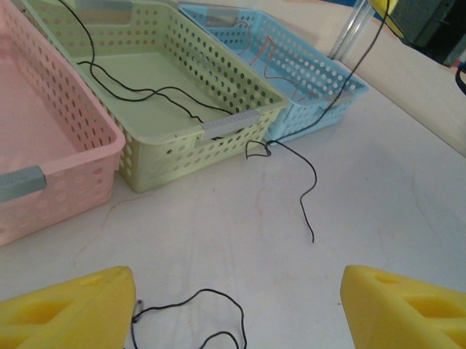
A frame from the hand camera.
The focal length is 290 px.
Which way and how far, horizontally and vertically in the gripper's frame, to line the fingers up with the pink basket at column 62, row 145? Left 19 centimeters and down 3 centimeters.
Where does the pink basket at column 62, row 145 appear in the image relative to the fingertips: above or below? Above.
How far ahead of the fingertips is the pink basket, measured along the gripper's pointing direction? 22 centimeters.
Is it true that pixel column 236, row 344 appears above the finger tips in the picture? No.
